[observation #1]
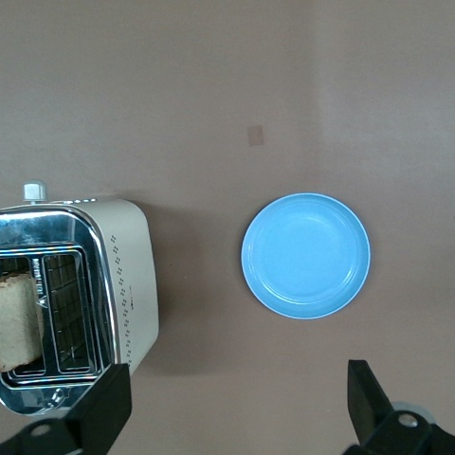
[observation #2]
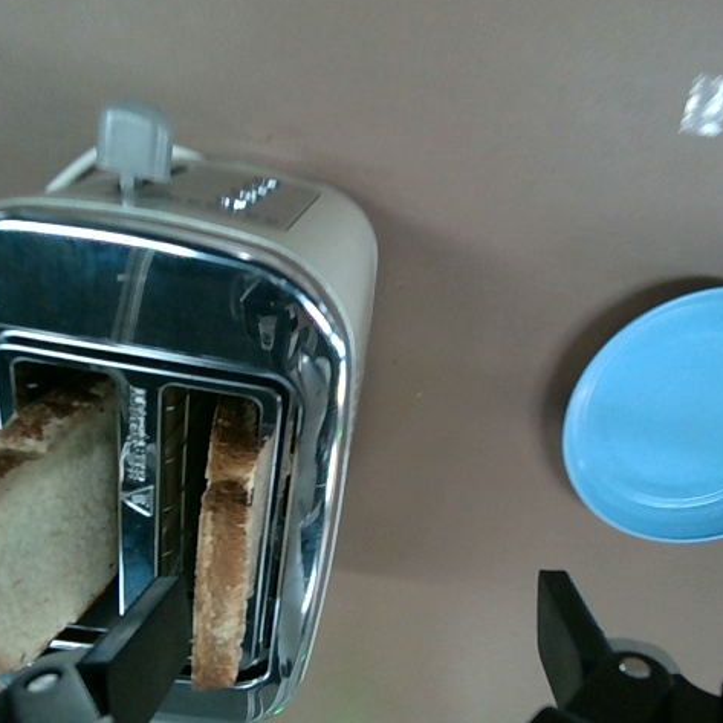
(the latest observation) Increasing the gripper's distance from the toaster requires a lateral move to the right.
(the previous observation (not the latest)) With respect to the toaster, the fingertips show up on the right side of the frame.
